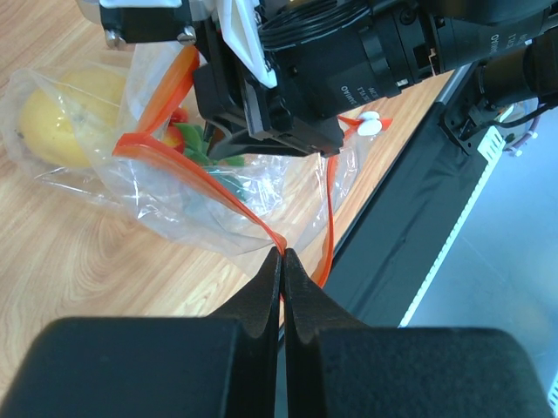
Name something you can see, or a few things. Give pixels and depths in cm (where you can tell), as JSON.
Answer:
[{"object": "yellow fruit", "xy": [53, 123], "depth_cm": 24.2}, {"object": "fake food", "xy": [197, 144]}, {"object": "zip-top bag", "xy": [174, 218], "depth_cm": 27.9}]

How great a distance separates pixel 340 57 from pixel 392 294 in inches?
12.43

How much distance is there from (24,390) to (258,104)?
4.66 inches

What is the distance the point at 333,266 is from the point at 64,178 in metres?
0.26

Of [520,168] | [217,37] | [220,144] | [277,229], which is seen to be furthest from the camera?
[520,168]

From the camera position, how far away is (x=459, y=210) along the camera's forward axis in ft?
1.43

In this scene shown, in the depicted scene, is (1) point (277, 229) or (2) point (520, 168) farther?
(2) point (520, 168)

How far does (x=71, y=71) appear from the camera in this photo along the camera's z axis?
252 mm

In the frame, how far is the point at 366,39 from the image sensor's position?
5.18 inches

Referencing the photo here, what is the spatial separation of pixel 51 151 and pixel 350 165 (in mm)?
263

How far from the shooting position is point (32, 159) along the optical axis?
0.24m

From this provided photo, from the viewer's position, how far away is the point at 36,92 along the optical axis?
240mm

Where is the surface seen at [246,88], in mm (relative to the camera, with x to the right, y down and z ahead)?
(-15, -49, 136)

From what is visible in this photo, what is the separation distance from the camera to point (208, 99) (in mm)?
138

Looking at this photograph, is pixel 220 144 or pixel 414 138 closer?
pixel 220 144

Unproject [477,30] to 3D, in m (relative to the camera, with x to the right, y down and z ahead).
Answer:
(0.070, -0.066, 0.123)

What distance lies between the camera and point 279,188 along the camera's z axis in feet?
1.04

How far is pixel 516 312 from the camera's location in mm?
494
